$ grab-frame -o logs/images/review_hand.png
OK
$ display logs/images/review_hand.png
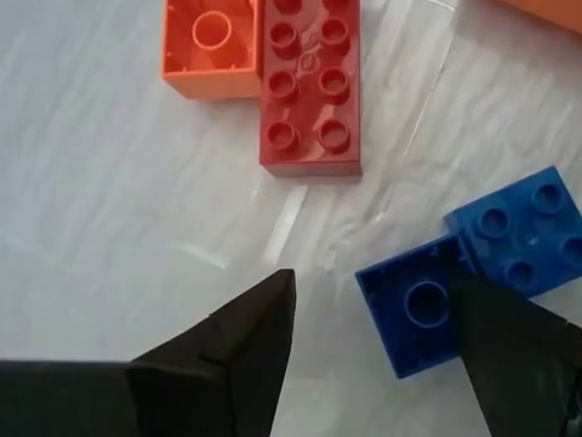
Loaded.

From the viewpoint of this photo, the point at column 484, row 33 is 14cm away.
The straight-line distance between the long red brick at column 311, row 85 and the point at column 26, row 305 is 14cm.
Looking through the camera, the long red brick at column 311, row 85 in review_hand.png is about 12cm away.
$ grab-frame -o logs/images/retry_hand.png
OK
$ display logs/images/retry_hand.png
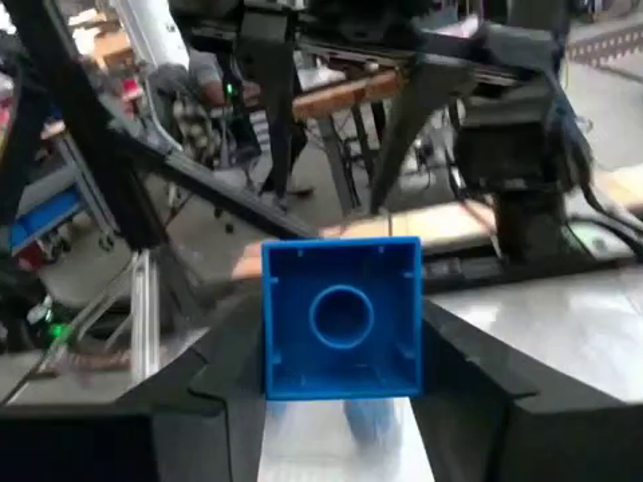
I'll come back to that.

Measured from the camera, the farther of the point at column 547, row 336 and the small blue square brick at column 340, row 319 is the point at column 547, row 336.
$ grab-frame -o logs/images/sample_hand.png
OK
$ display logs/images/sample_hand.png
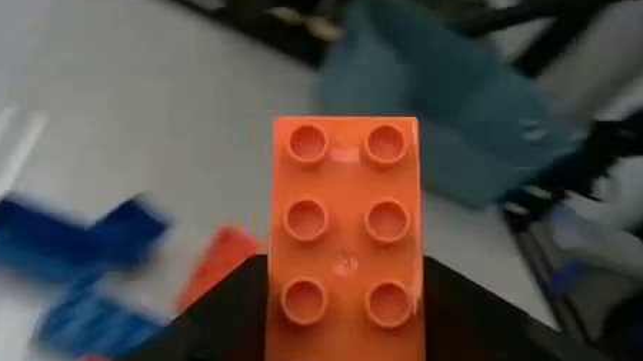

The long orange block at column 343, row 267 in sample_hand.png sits 9cm from the camera.
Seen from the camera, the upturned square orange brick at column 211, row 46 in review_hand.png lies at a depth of 13cm.
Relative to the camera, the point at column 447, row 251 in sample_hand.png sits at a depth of 48cm.
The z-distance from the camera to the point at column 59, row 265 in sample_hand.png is 23cm.
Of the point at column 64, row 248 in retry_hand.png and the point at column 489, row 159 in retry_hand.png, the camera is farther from the point at column 64, row 248 in retry_hand.png.
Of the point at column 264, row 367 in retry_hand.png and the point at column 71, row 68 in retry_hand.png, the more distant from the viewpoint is the point at column 71, row 68 in retry_hand.png.
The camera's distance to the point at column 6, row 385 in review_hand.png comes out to 4cm.
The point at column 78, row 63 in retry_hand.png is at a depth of 37cm.
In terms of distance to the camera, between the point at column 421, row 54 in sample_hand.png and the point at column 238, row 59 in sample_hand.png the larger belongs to the point at column 421, row 54 in sample_hand.png.
